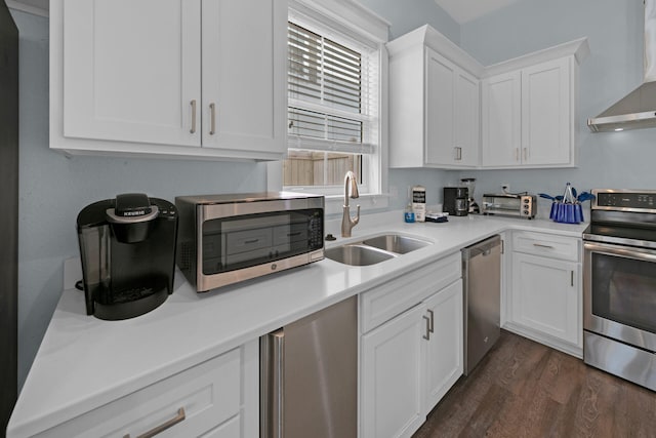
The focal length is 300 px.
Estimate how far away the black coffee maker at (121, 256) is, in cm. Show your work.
Endpoints: (125, 193), (125, 319)
True size ≈ 35.4 cm
Apparent size = 319 − 193 = 126 px
Distance from the camera = focal length × true size ÷ apparent size = 300 × 35.4 ÷ 126 = 84.3 cm
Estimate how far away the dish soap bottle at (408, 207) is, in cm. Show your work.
Endpoints: (409, 187), (409, 223)
True size ≈ 29.8 cm
Apparent size = 223 − 187 = 36 px
Distance from the camera = focal length × true size ÷ apparent size = 300 × 29.8 ÷ 36 = 248.3 cm
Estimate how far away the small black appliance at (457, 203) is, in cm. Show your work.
Endpoints: (455, 186), (455, 216)
True size ≈ 29.7 cm
Apparent size = 216 − 186 = 30 px
Distance from the camera = focal length × true size ÷ apparent size = 300 × 29.7 ÷ 30 = 297.0 cm
